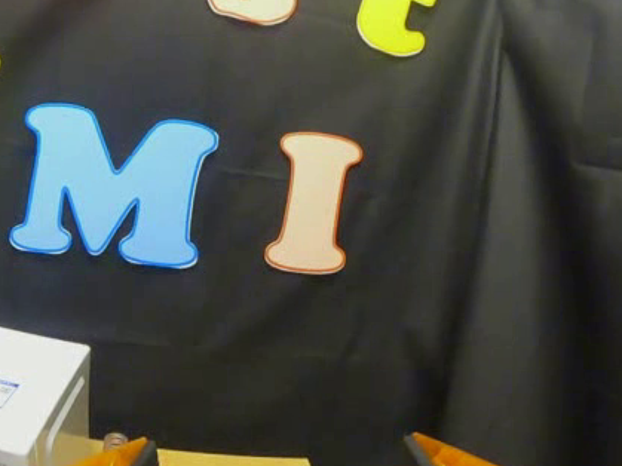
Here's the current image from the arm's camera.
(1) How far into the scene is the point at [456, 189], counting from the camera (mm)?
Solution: roughly 905 millimetres
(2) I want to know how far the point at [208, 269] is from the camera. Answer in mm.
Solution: roughly 836 millimetres
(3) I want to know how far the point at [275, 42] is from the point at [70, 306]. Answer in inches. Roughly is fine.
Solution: roughly 26 inches
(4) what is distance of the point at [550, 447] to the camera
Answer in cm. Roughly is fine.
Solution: roughly 65 centimetres
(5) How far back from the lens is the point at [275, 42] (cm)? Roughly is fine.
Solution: roughly 82 centimetres
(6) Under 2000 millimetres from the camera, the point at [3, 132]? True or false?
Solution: true
